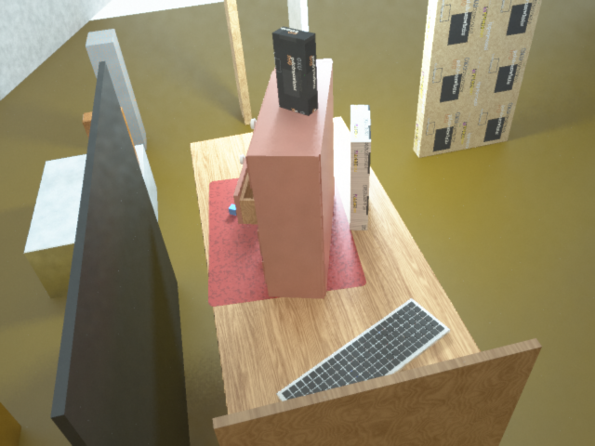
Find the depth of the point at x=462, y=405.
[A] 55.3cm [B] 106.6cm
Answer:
B
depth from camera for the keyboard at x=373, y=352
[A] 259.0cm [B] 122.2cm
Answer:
B
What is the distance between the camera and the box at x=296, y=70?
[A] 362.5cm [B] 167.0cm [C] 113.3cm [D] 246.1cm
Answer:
C
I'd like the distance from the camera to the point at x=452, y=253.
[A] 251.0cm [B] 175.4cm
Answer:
A
